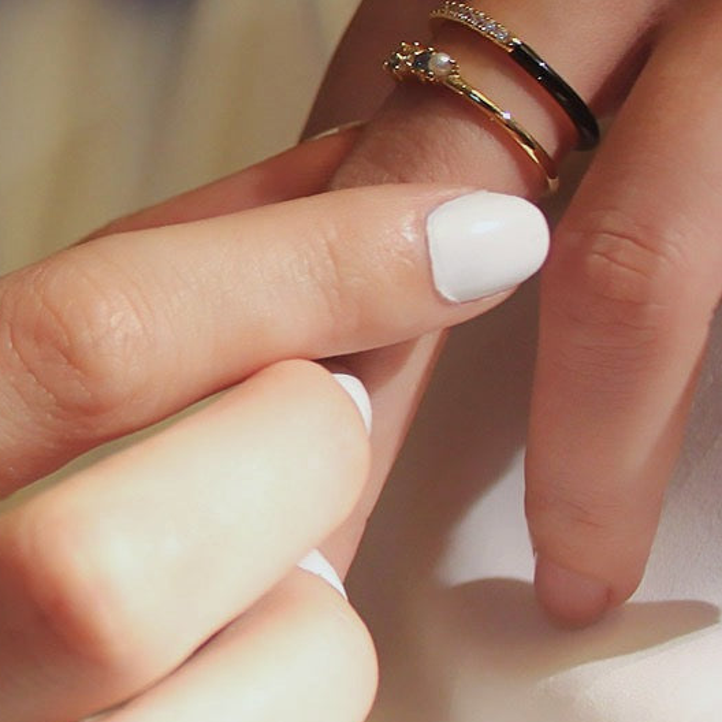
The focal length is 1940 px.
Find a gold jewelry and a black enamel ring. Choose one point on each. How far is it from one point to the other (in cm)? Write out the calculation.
Gold jewelry: pixel (454, 81), depth ≈ 17.1 cm
Black enamel ring: pixel (528, 66), depth ≈ 17.0 cm
Difference in the image plane ≈ 0.7 cm
Depth difference = 17.1 − 17.0 = 0.1 cm
Total distance = √(difference in the image plane² + depth difference²) = √(0.7² + 0.1²) = 0.7 cm
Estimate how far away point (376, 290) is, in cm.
15.6
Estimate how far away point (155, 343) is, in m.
0.15
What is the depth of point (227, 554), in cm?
14.1
